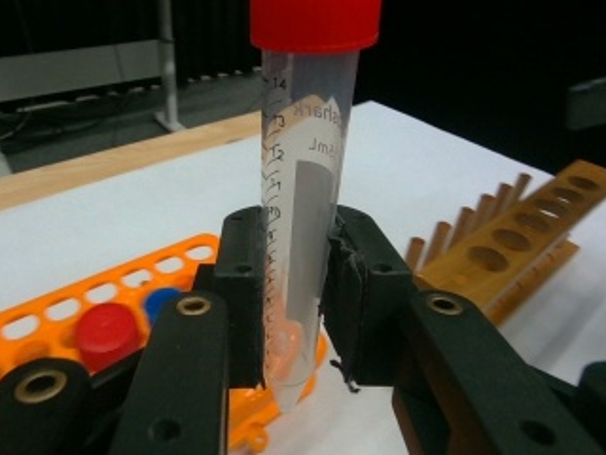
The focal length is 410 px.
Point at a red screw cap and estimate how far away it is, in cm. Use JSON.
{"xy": [106, 332], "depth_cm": 21.3}
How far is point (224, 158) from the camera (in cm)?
48.1
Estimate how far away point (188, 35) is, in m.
2.266
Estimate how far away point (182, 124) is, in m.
2.011
